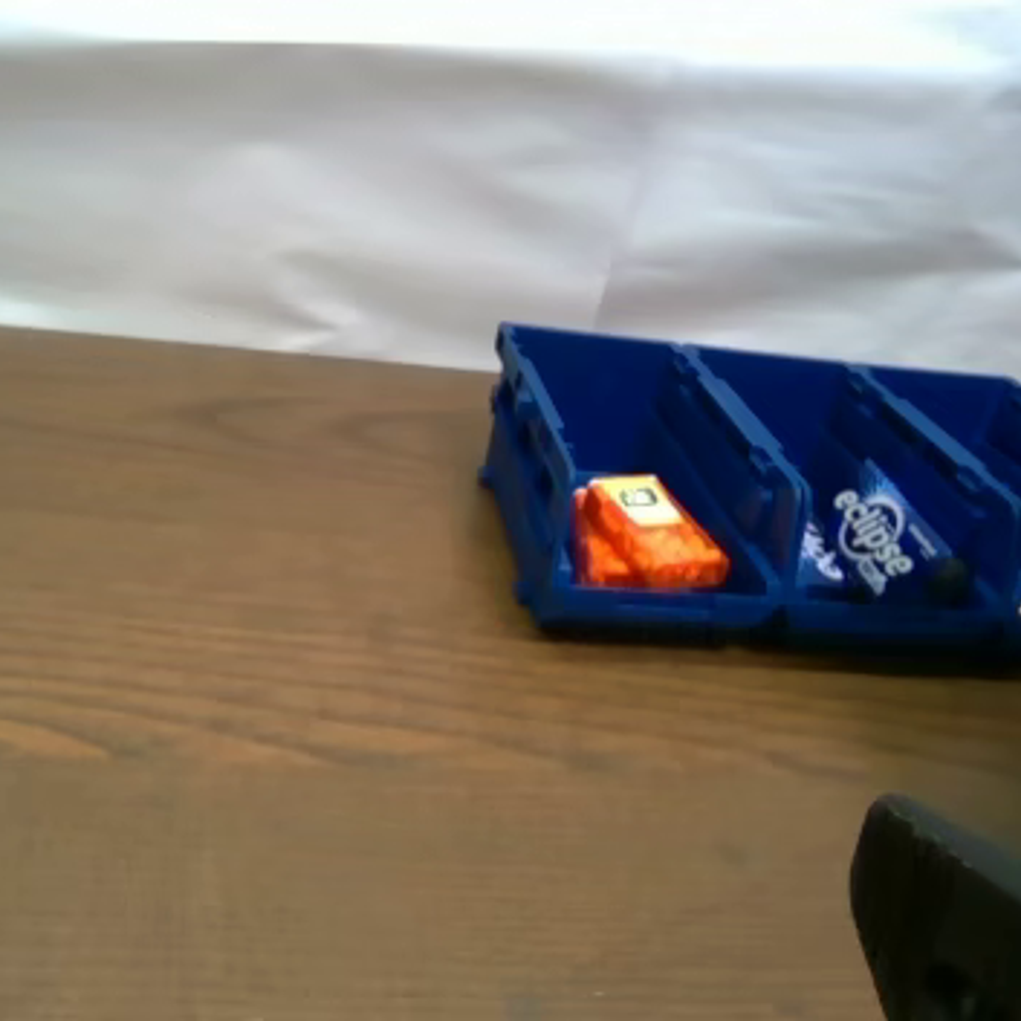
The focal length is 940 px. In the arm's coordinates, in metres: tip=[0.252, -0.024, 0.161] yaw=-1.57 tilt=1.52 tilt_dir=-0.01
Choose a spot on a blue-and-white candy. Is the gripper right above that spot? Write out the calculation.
Blue-and-white candy: at (874, 530)
Going straight down, the gripper lands: below the image
Error right in the image: about 0.220 m
Error up in the image: about 0.305 m
Image right, in the arm's axes = (cos(yaw), sin(yaw)) = (cos(-1.57), sin(-1.57)) = (0.001, -1.000)
Image up, in the arm's axes = (-sin(yaw), cos(yaw)) = (1.000, 0.001)
Move = error right * image right + error up * image up = 0.220 * (0.001, -1.000) + 0.305 * (1.000, 0.001) = (0.305, -0.220) m
Target = tip + move = (0.252, -0.024) + (0.305, -0.220) = (0.557, -0.244) m
Distance to move = sqrt(0.305^2 + (-0.220)^2) = 0.376 m
Lined up (within 0.02 m)? 0.376 >= 0.02, so no
